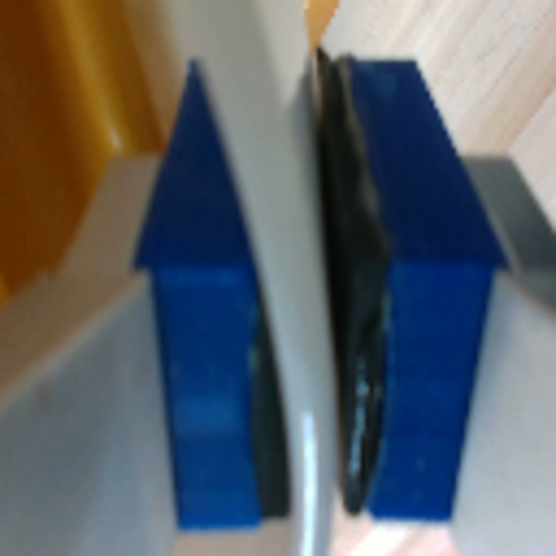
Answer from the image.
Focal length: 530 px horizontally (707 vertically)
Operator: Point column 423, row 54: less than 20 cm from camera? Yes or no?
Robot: no
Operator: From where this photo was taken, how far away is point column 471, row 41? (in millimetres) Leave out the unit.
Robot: 347
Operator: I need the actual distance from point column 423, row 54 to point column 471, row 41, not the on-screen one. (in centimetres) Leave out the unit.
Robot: 3.0
